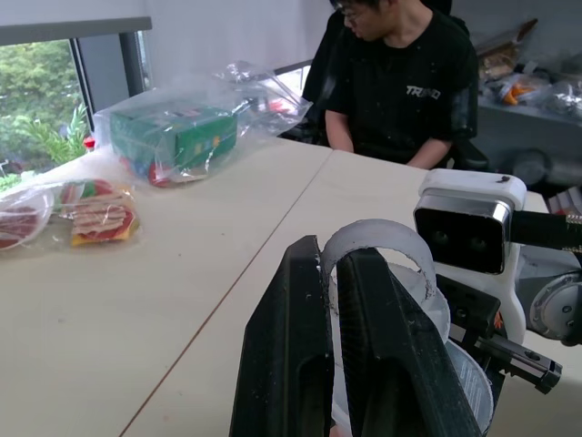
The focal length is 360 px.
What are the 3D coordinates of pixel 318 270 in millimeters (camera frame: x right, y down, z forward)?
(6, 10, 75)

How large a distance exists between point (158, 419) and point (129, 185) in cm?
36.4

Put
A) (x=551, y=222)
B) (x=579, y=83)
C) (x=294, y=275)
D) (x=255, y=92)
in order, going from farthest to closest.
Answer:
(x=579, y=83) > (x=255, y=92) > (x=551, y=222) > (x=294, y=275)

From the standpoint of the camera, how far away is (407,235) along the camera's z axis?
9.1cm

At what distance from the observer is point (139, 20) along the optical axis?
0.903 m

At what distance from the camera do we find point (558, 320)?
240 millimetres

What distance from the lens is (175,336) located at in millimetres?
335

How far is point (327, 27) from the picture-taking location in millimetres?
1182

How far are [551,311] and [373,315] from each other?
241 millimetres

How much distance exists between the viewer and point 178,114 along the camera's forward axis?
574 millimetres

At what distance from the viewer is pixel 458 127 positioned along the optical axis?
3.253 ft

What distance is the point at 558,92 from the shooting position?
4.066 feet

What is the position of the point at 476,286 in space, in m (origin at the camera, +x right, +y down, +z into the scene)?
(0.098, 0.034, 0.187)

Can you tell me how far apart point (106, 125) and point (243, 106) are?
0.768ft

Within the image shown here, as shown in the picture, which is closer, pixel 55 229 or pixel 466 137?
pixel 55 229

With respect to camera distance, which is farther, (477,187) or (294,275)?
(477,187)

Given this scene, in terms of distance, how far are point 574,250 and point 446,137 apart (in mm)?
963

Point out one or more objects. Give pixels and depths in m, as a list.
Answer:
- black shirt [401, 86]: 0.987 m
